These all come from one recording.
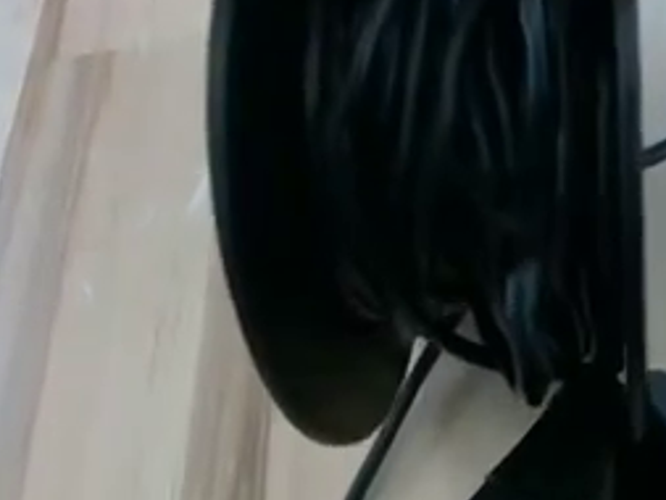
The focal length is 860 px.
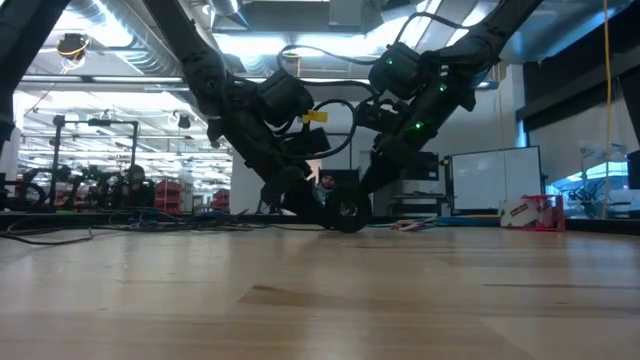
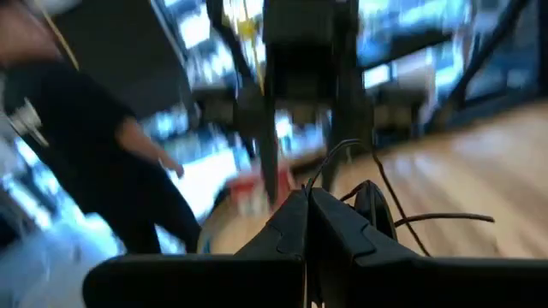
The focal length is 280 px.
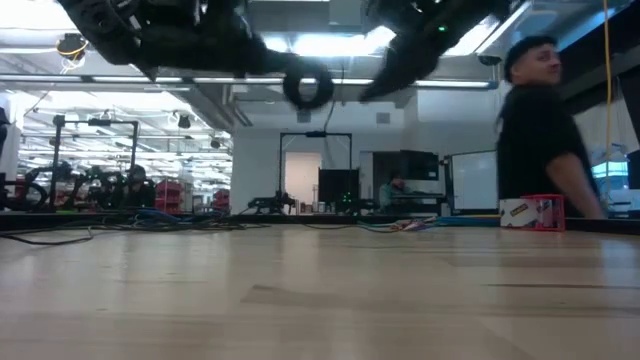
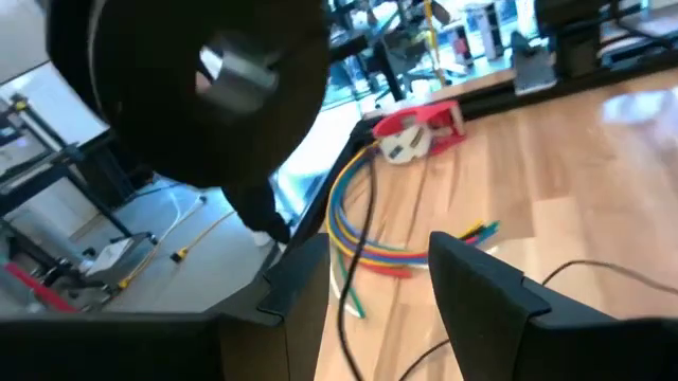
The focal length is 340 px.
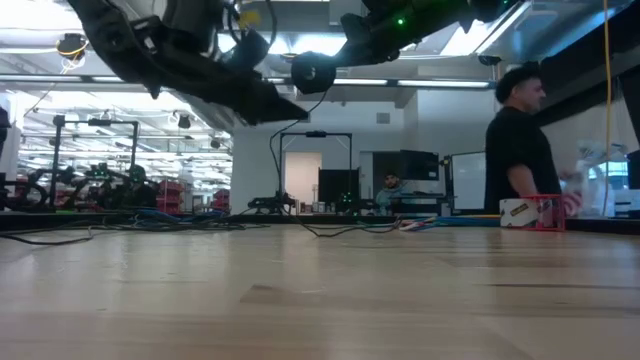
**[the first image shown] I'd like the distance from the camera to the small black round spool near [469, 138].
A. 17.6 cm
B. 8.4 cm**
B

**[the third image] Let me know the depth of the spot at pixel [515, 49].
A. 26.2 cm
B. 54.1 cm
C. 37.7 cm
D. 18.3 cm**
B

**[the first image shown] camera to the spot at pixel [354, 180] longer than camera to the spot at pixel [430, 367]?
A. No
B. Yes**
A

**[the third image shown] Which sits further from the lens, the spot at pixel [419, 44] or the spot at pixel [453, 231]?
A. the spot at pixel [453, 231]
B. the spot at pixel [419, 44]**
B

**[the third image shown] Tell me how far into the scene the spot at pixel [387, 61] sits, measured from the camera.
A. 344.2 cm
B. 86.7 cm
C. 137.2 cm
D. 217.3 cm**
B

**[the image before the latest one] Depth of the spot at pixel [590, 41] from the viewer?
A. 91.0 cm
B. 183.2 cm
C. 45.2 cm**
C

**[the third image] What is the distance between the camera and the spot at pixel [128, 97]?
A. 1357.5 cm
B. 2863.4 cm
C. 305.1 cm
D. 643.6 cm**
C

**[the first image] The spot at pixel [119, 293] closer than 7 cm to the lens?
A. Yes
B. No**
B

